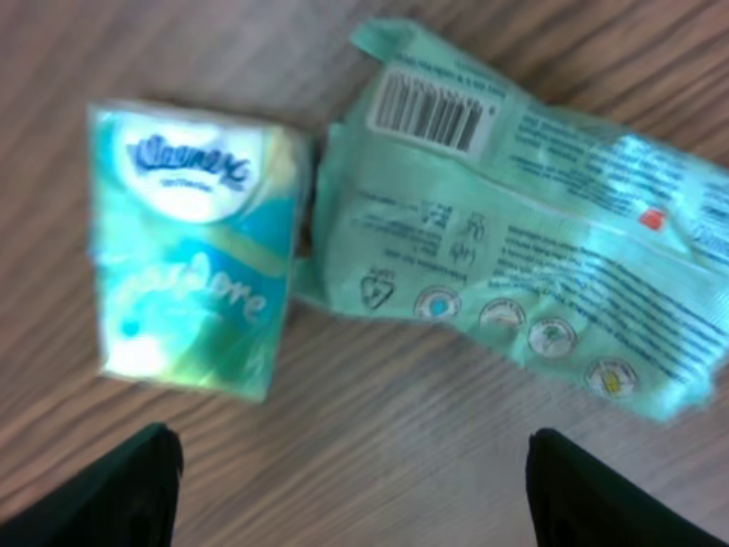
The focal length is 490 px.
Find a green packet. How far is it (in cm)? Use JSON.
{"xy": [518, 225], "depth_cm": 12.6}
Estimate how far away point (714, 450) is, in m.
0.176
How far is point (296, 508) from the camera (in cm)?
18.9
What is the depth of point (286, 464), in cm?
18.2
